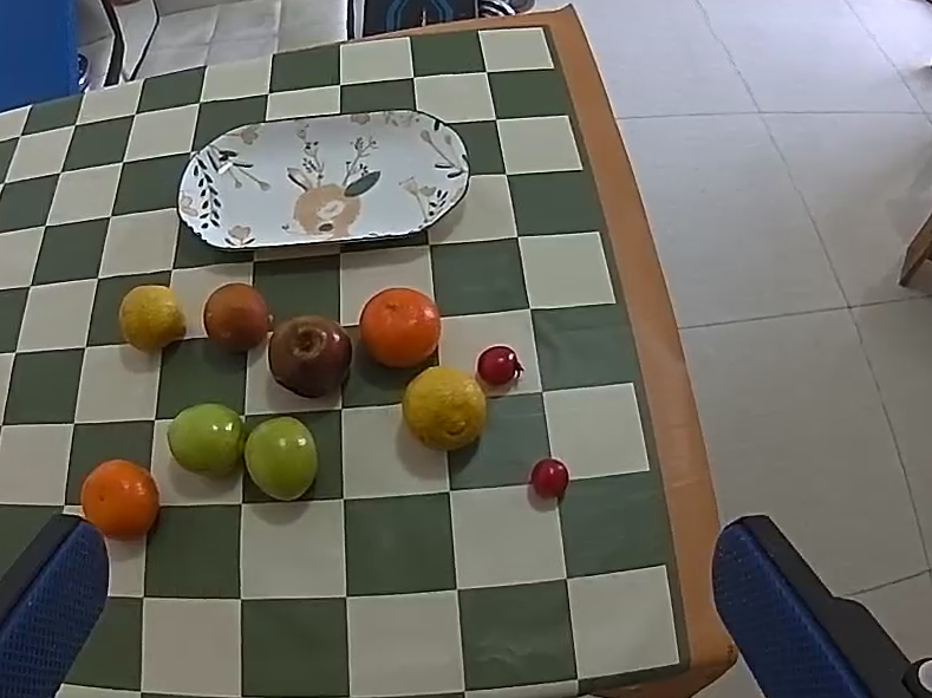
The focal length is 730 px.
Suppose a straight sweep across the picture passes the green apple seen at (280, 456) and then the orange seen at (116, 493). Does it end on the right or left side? Left.
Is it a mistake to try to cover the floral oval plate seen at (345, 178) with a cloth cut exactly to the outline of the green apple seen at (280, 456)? Yes.
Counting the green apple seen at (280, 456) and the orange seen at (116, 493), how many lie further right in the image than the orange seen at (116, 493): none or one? One.
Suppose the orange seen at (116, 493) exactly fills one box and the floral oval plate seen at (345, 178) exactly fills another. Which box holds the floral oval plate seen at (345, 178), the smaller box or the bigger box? The bigger box.
